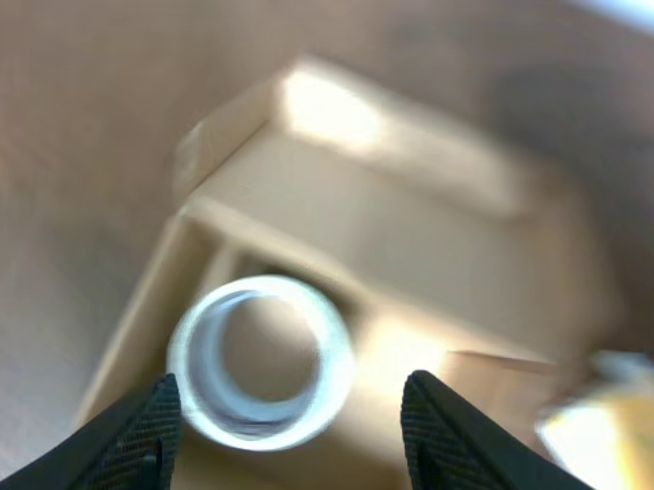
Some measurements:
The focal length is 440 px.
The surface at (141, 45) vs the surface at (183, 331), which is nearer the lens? the surface at (183, 331)
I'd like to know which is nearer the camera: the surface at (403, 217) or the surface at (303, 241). the surface at (303, 241)
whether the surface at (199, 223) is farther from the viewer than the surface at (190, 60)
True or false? false
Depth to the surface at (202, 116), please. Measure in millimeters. 337 millimetres
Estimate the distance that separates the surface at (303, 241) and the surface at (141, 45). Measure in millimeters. 237 millimetres
